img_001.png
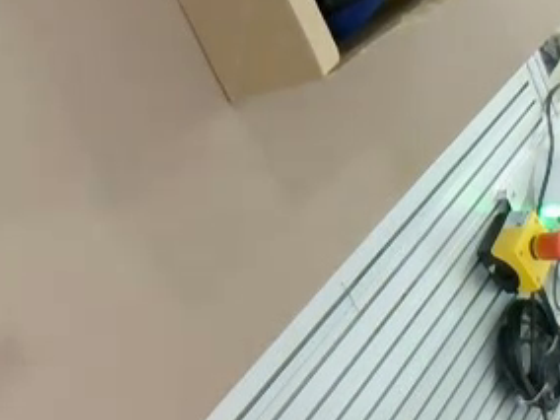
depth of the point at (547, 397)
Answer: Roughly 88.7 centimetres.
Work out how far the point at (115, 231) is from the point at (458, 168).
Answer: Estimated: 53.9 centimetres.
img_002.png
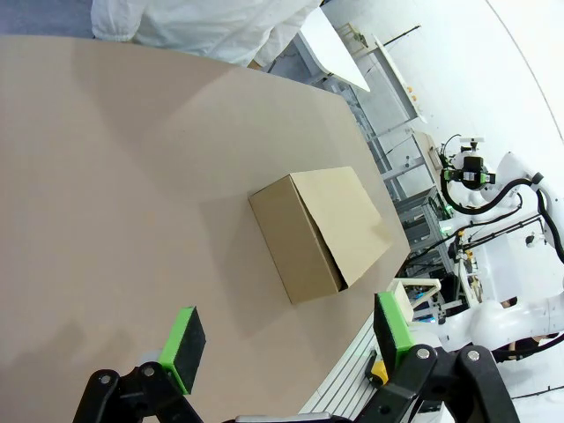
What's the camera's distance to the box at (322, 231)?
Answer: I'd estimate 44.5 centimetres.
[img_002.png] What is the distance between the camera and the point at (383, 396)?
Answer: Close to 8.0 centimetres.
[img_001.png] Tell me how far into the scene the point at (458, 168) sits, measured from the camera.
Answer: It's roughly 83.2 centimetres from the lens.
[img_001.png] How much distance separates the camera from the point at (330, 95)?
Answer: Somewhere near 50.9 centimetres.
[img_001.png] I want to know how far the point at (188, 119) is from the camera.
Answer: Looks like 42.8 centimetres.
